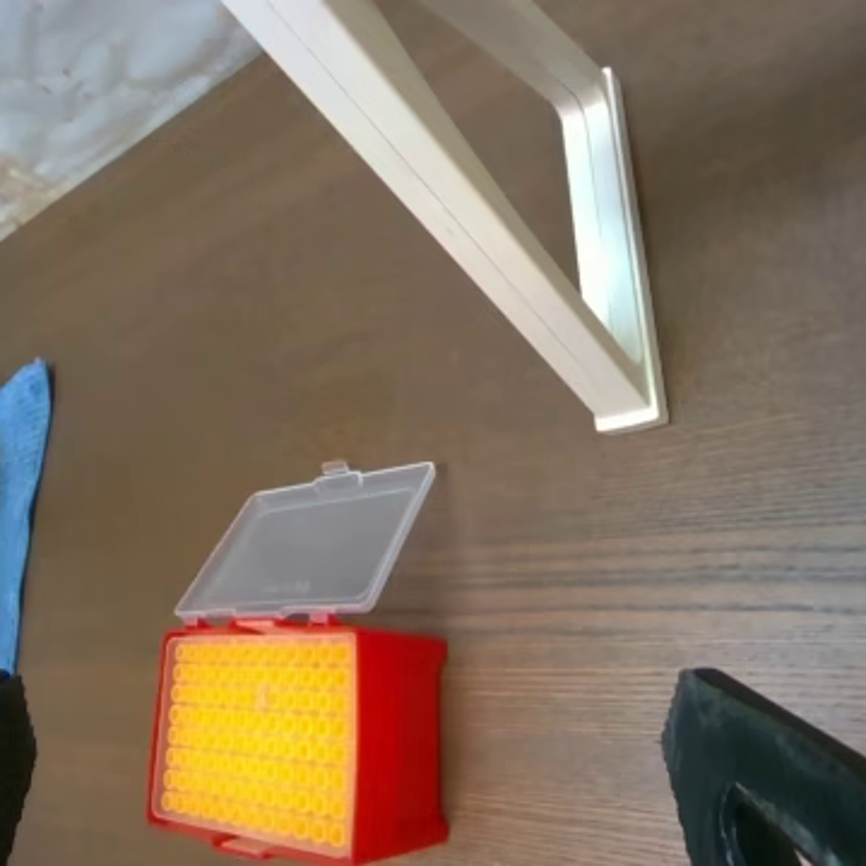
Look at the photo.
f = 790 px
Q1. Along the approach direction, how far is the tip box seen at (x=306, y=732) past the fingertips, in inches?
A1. Roughly 5.7 in ahead of the tips.

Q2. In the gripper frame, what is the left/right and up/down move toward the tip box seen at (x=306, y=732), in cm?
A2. It's 1.8 cm to the left and 17.5 cm down.

